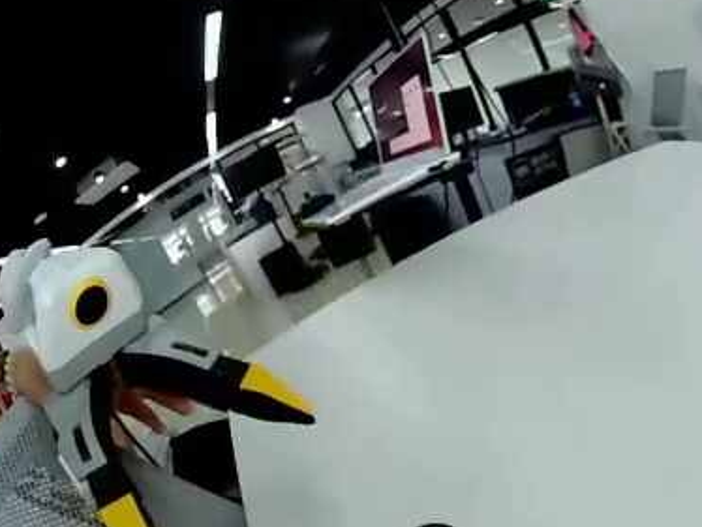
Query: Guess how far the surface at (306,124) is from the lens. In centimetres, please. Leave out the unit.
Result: 518.5
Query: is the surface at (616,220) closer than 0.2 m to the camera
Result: no
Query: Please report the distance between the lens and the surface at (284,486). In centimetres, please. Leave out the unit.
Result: 25.2
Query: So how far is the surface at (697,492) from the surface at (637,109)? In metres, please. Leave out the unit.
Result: 2.474
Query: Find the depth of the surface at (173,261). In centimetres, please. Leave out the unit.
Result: 492.1
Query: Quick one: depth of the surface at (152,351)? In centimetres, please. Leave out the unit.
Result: 22.3
